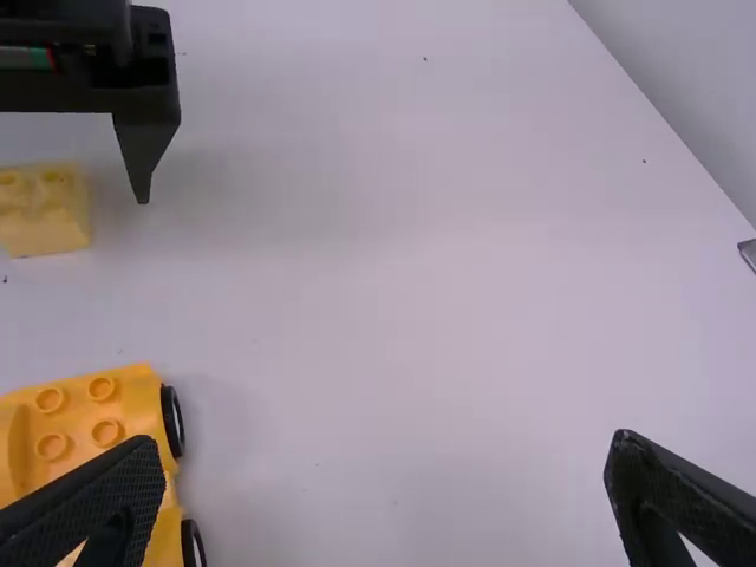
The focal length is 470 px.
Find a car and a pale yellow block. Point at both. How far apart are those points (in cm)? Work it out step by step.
Car: at (59, 424), depth ≈ 15.4 cm
Pale yellow block: at (43, 195), depth ≈ 19.5 cm
Offset across the image ≈ 9.2 cm
Depth offset = 19.5 − 15.4 = 4.1 cm
Straight-line distance = √(offset across the image² + depth offset²) = √(9.2² + 4.1²) = 10.1 cm
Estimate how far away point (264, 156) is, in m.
0.257
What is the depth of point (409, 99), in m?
0.306
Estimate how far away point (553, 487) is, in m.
0.202
